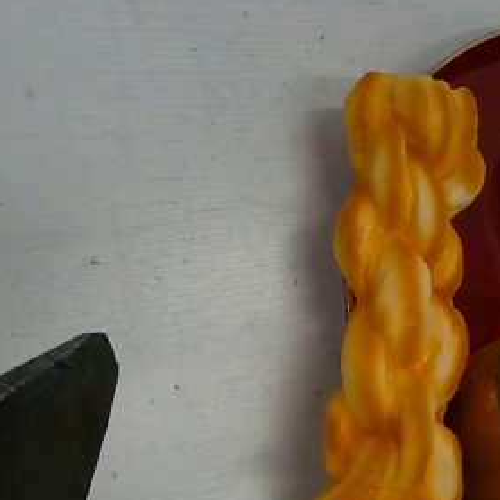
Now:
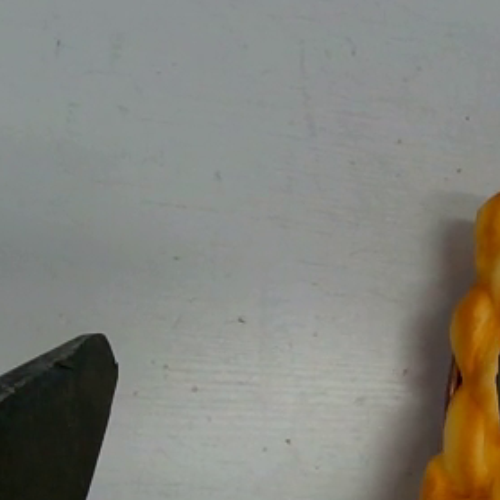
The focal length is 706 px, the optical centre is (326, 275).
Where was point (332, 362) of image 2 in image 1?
[211, 289]
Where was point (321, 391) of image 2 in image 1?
[204, 324]
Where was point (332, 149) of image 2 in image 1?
[166, 36]
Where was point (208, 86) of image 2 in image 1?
out of view
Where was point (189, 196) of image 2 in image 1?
out of view
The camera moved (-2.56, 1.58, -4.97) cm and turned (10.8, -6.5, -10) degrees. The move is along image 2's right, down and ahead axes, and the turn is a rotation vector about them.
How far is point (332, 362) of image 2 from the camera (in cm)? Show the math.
Match in image 1: (211, 289)
Lens distortion: small
Corrected for the turn = (211, 289) rotated by (-10.8, 6.5, 10) degrees = (278, 409)
Parallax in x = 278 - 332 = -54 px
Pixels from centre = 278 - 326 = -48 px
Depth = (focal length * move right - pixels from centre * move ahead) / parallax = (706 * (-2.56) - (-48) * (-4.97)) / (-54) = (-1807.36 - 238.56) / (-54) = -2045.92 / (-54) = 37.9 cm
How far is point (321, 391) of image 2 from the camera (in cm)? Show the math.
Match in image 1: (204, 324)
Lens distortion: small
Corrected for the turn = (204, 324) rotated by (-10.8, 6.5, 10) degrees = (264, 443)
Parallax in x = 264 - 321 = -57 px
Pixels from centre = 264 - 326 = -62 px
Depth = (focal length * move right - pixels from centre * move ahead) / parallax = (706 * (-2.56) - (-62) * (-4.97)) / (-57) = (-1807.36 - 308.14) / (-57) = -2115.5 / (-57) = 37.1 cm
